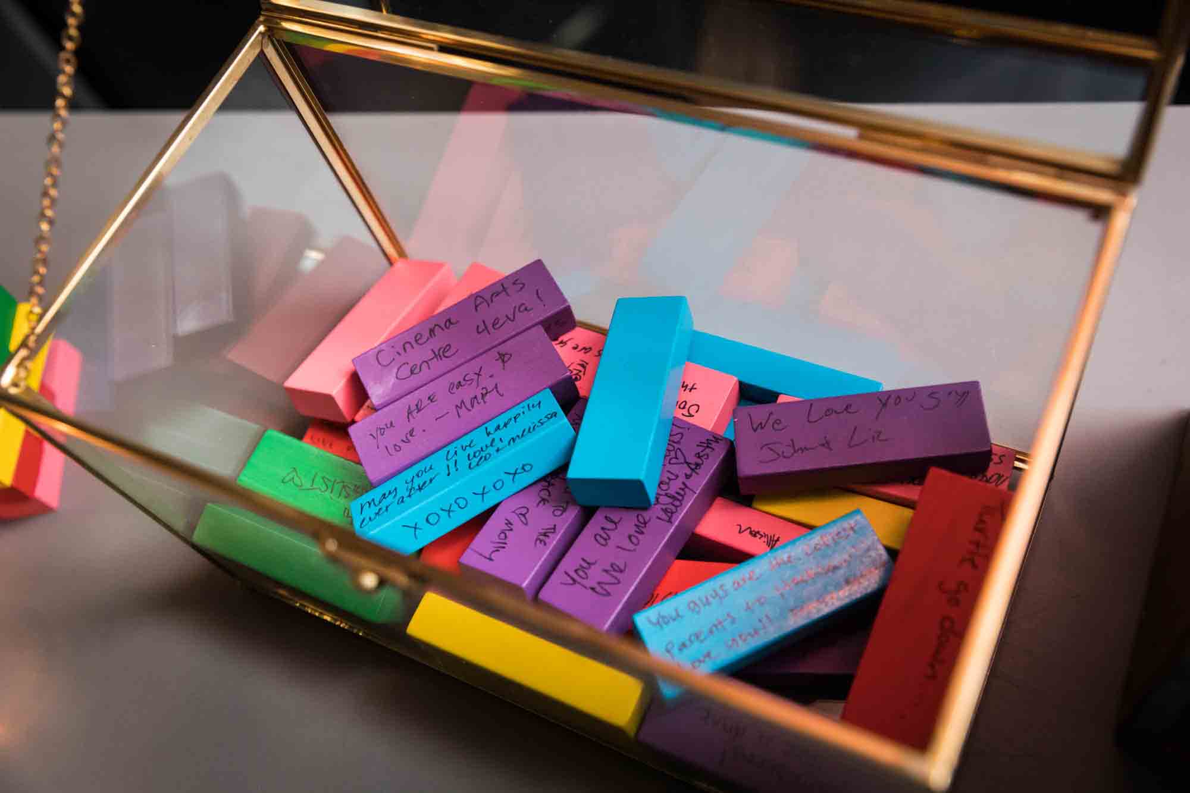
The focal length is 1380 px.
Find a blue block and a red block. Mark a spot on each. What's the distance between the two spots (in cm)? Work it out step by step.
Blue block: at (767, 600), depth ≈ 37.1 cm
Red block: at (926, 608), depth ≈ 36.0 cm
Gap in the image plane ≈ 4.0 cm
Depth gap = 37.1 - 36.0 = 1.1 cm
Total distance = √(gap in the image plane² + depth gap²) = √(4.0² + 1.1²) = 4.1 cm
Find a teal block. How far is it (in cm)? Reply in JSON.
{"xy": [465, 476], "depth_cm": 41.2}
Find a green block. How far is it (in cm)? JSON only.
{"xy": [291, 562], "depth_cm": 40.3}
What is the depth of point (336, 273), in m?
0.493
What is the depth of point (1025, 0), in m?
0.539
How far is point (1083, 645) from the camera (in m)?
0.410
